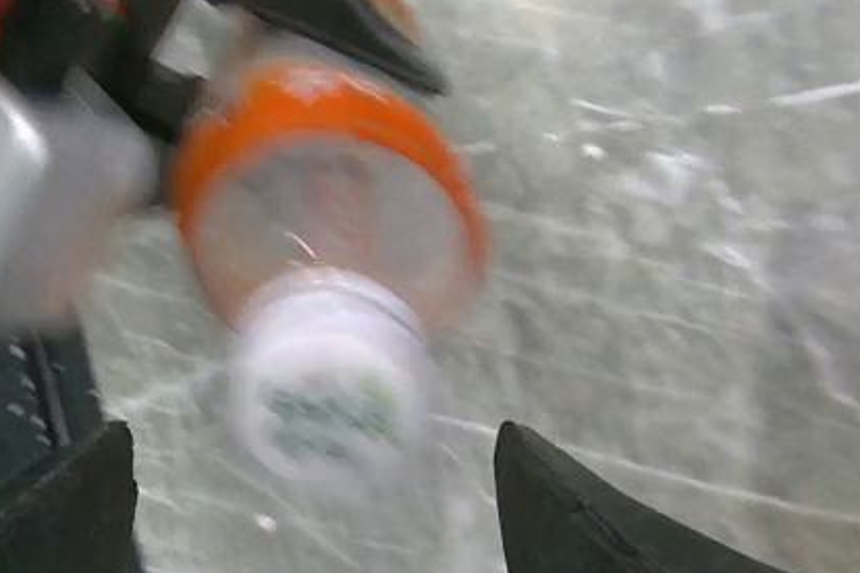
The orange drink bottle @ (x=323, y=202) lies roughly 44 millimetres from the fingertips.
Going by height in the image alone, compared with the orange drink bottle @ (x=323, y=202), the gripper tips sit lower.
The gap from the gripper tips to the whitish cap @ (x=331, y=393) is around 30 millimetres.
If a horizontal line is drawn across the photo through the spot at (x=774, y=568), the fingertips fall above it.
